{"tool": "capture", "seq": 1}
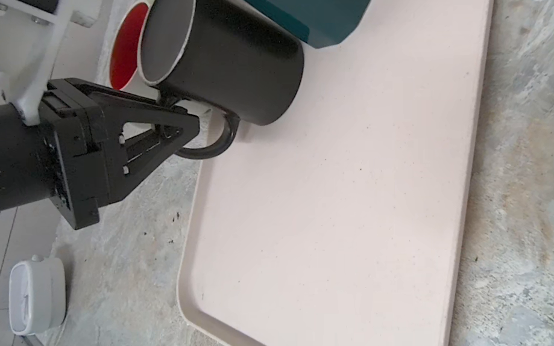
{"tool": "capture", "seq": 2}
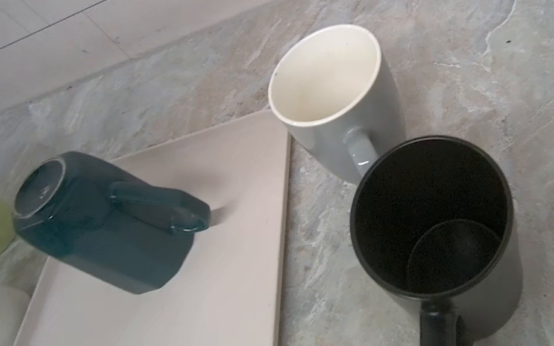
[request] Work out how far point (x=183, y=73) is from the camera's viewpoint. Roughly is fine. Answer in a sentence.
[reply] It's 58 cm away.
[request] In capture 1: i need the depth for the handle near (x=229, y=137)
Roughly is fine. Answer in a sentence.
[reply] Its depth is about 37 cm.
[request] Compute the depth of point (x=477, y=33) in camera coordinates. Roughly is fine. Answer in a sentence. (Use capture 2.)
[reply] The camera is 35 cm from point (x=477, y=33).
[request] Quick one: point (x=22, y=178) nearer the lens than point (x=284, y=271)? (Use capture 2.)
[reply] no
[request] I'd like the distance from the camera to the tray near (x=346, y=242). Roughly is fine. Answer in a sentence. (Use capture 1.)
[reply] The depth is 28 cm.
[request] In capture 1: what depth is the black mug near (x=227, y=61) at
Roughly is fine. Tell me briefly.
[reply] Estimated at 31 cm.
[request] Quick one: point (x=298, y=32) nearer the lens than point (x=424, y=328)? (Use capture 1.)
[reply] no
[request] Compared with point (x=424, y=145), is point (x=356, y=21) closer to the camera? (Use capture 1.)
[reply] no
